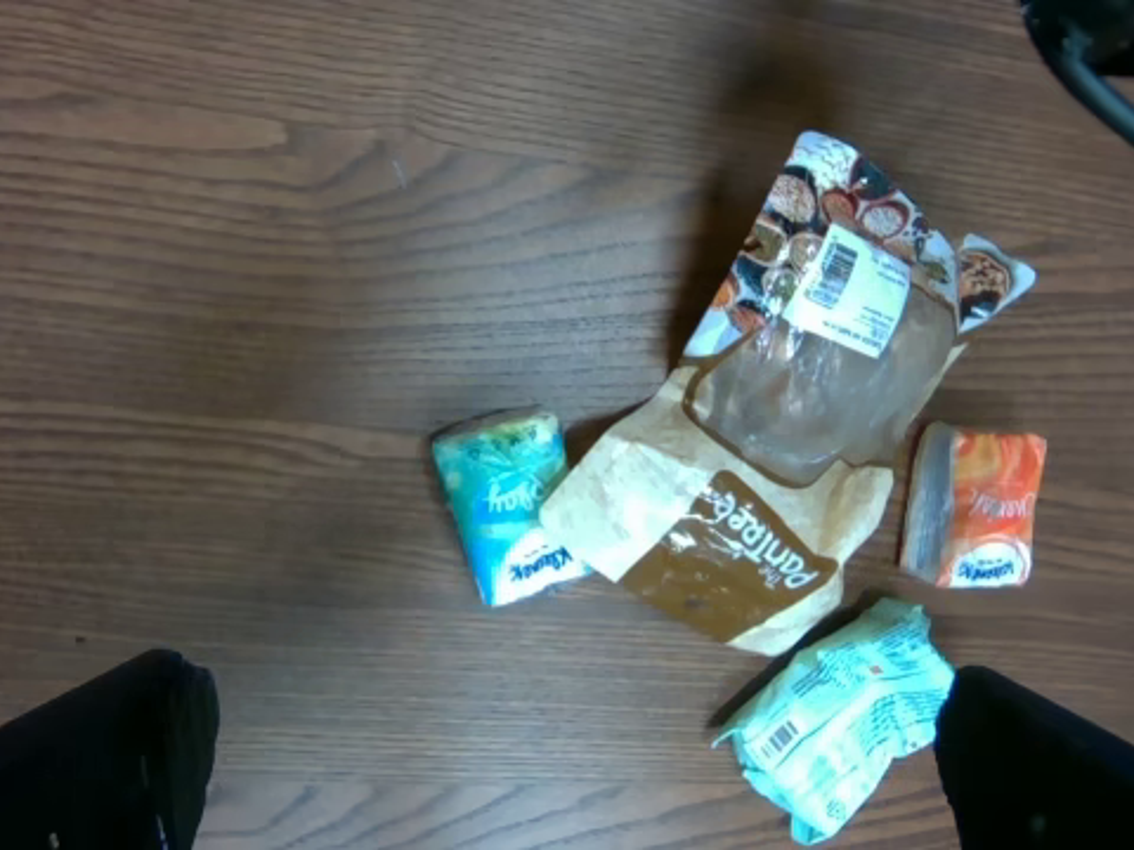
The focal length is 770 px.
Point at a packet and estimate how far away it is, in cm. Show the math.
Position in the image: (842, 716)
Opposite edges: (762, 793), (928, 639)
Size in the image = √((928 − 762)² + (793 − 639)²) = 226 px
True size ≈ 10.7 cm
Depth = focal length × true size ÷ size in the image = 770 × 10.7 ÷ 226 = 36.5 cm
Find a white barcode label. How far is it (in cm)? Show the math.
Position in the image: (846, 303)
Opposite edges: (829, 339), (876, 246)
Size in the image = √((876 − 829)² + (339 − 246)²) = 104 px
True size ≈ 3.9 cm
Depth = focal length × true size ÷ size in the image = 770 × 3.9 ÷ 104 = 28.9 cm
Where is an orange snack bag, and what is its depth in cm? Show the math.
Position in the image: (974, 492)
Opposite edges: (962, 586), (982, 434)
Size in the image = √((982 − 962)² + (586 − 434)²) = 153 px
True size ≈ 7.1 cm
Depth = focal length × true size ÷ size in the image = 770 × 7.1 ÷ 153 = 35.7 cm
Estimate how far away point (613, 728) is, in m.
0.364
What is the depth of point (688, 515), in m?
0.305
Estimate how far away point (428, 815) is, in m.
0.352
